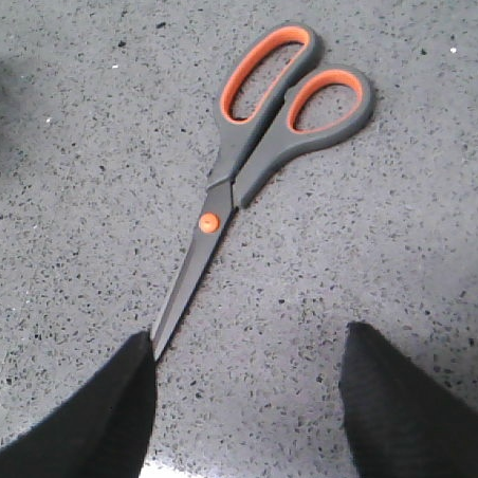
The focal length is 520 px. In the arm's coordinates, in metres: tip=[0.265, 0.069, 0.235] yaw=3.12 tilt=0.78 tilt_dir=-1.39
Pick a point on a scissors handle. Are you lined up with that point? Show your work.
Scissors handle: pixel (283, 142)
Spot straight below the gripper: (311, 404)
Error right in the image ≈ -0.003 m
Error up in the image ≈ 0.126 m
Image right, in the arm's axes = (cos(yaw), sin(yaw)) = (cos(3.12), sin(3.12)) = (-1.000, 0.022)
Image up, in the arm's axes = (-sin(yaw), cos(yaw)) = (-0.022, -1.000)
Move = error right × image right + error up × image up = -0.003 × (-1.000, 0.022) + 0.126 × (-0.022, -1.000) = (0.000, -0.126) m
Goal = tip + move = (0.265, 0.069) + (0.000, -0.126) = (0.265, -0.057) m
Distance to move = √(0.000² + (-0.126)²) = 0.126 m
Lined up (within 0.02 m)? 0.126 ≥ 0.02, so no
